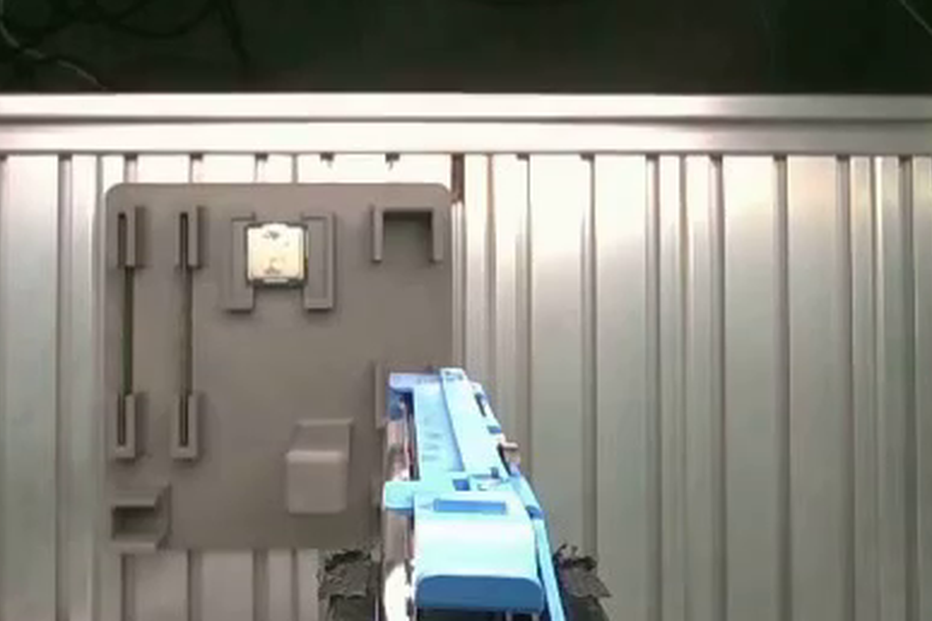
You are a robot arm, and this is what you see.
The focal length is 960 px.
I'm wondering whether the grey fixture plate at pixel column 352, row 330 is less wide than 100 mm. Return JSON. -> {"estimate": false}
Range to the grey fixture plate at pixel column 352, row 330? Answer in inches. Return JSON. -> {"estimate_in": 22.3}
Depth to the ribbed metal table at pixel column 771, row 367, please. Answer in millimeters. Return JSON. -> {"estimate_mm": 581}
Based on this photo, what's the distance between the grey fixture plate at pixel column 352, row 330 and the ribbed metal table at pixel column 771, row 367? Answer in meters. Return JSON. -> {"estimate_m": 0.257}
